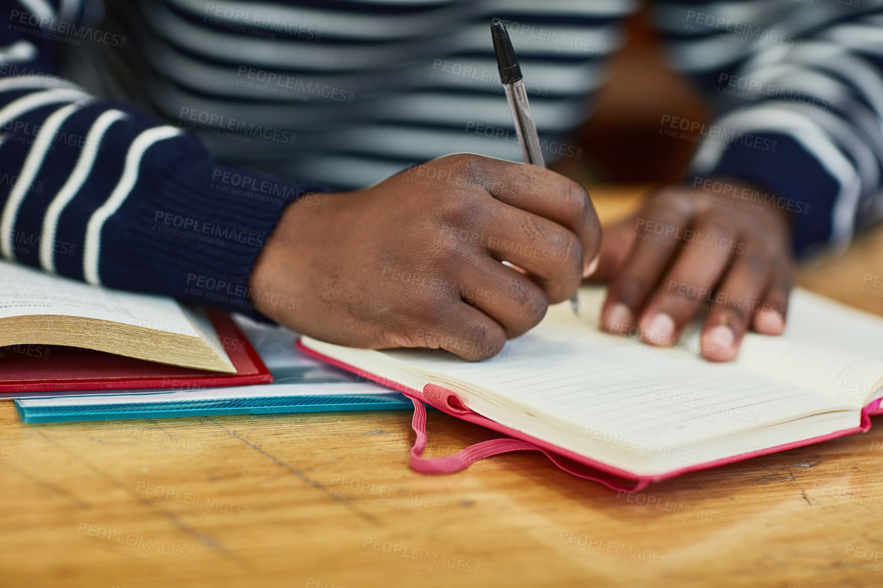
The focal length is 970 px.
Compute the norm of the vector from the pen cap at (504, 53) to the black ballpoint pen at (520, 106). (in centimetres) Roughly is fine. 2
